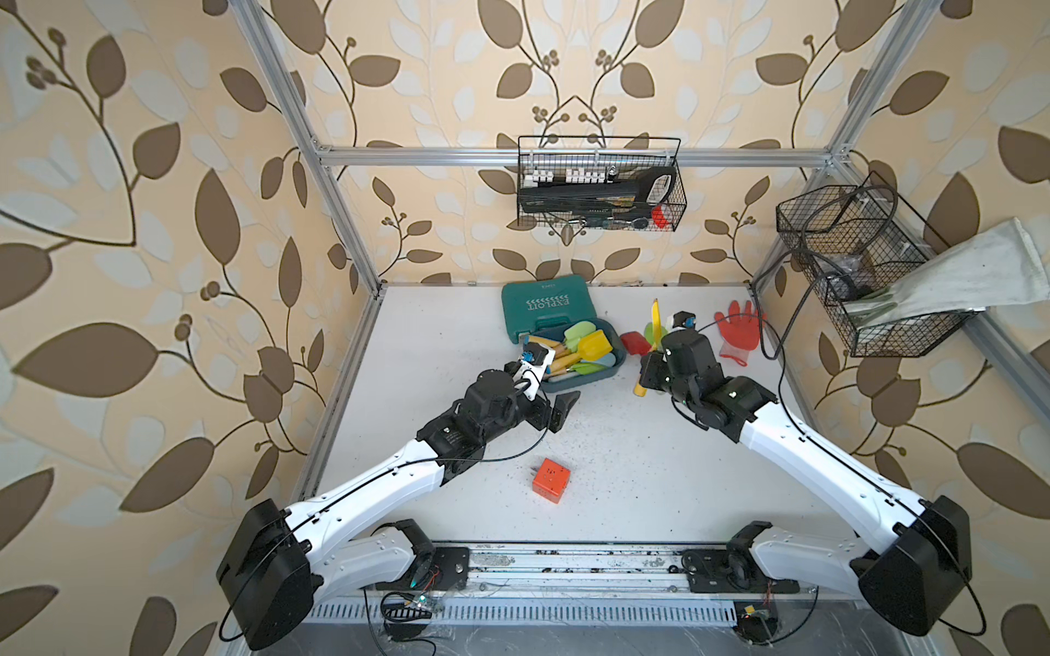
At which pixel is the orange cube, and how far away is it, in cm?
(551, 481), 80.8 cm
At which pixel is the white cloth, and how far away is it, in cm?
(999, 266), 58.2 cm
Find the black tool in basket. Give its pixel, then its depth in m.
(637, 192), 0.821 m
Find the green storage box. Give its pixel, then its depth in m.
(538, 307), 1.108 m
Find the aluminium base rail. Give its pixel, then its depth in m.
(585, 570), 0.763 m
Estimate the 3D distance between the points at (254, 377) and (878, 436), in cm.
125.6
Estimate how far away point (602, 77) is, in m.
0.823
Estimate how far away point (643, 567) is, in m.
0.763
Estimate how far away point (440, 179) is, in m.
1.000
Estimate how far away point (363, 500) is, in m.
0.475
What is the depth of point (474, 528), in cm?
80.9
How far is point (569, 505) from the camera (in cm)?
83.5
